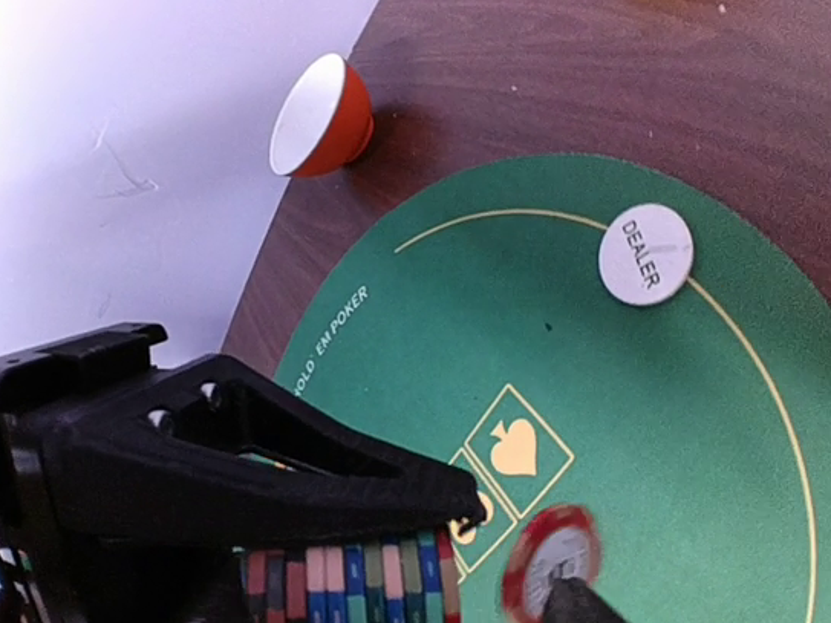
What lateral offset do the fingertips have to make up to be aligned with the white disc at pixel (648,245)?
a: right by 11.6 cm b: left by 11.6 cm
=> a: right by 11.6 cm
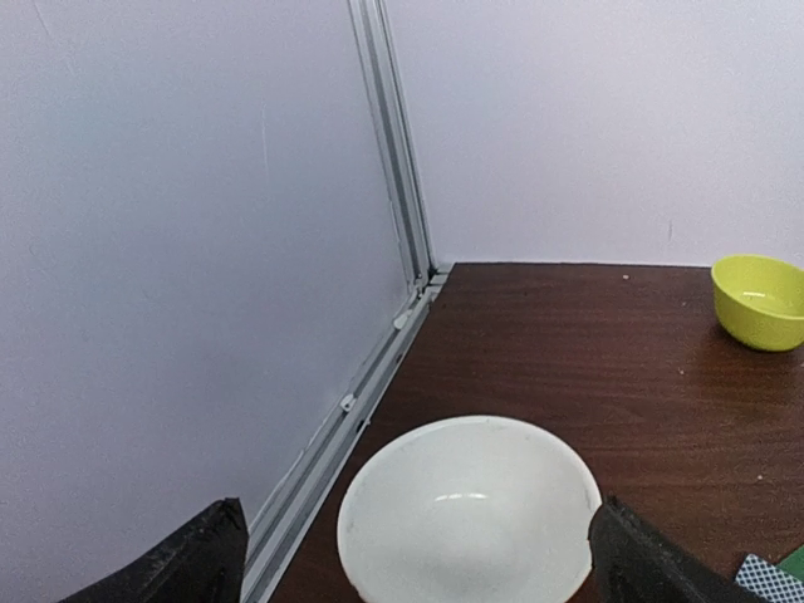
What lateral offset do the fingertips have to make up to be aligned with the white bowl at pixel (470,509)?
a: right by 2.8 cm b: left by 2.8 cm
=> a: right by 2.8 cm
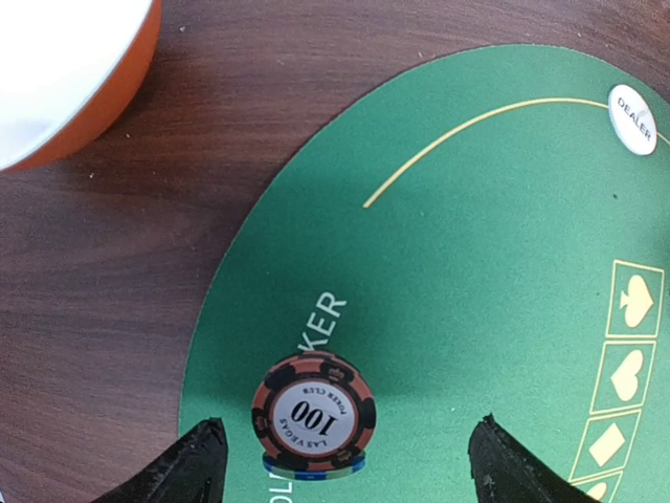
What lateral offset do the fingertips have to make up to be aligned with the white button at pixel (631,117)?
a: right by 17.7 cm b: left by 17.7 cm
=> a: right by 17.7 cm
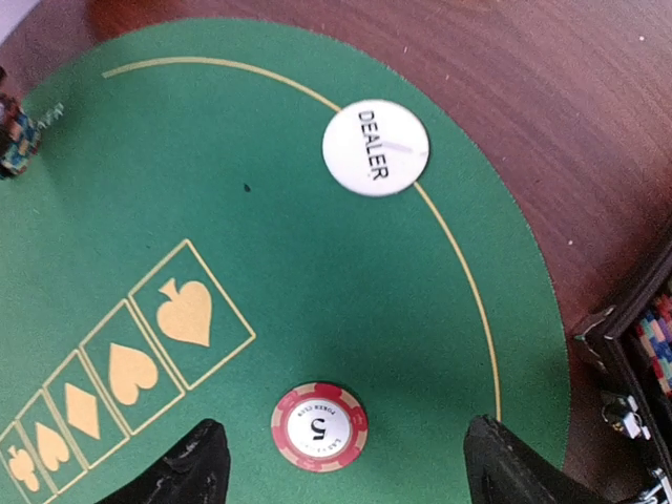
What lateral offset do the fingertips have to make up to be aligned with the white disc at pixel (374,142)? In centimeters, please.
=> Right by 1.3 cm.
